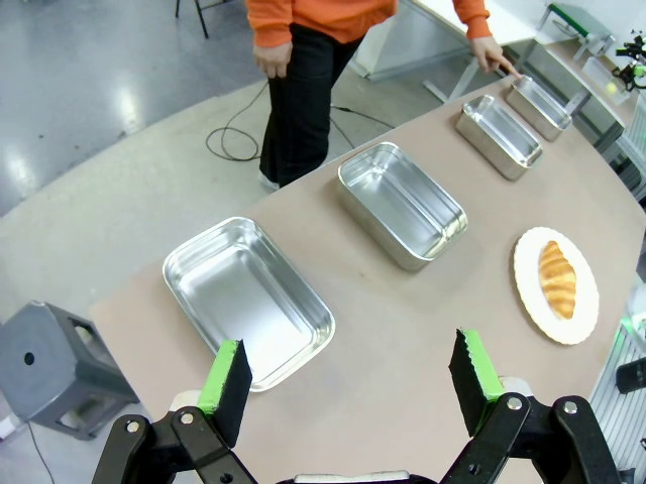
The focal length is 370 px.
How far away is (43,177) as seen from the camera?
1.356 m

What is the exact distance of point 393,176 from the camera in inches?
22.29

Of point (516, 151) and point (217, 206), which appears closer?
point (516, 151)

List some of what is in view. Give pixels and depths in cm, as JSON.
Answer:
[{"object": "bread", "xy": [555, 279], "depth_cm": 52.7}]

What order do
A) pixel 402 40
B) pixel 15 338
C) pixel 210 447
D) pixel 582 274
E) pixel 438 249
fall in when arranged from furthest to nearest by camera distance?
pixel 402 40 > pixel 15 338 > pixel 582 274 > pixel 438 249 > pixel 210 447

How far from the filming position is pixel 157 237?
1.376m

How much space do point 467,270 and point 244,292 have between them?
333mm

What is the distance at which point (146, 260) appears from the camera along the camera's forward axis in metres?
1.325

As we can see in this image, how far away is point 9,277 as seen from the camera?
1.132 metres

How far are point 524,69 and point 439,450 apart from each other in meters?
3.293

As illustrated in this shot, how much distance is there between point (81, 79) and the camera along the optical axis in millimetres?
1664

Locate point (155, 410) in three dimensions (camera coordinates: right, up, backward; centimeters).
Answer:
(-18.8, -18.5, -35.6)

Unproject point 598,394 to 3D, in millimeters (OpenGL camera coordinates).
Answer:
(648, -347, -637)

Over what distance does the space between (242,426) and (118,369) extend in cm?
82.0

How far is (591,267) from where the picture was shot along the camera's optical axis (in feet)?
2.003

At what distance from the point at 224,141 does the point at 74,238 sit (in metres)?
0.824

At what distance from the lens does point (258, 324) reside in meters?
0.431

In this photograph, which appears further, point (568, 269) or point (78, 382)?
point (78, 382)
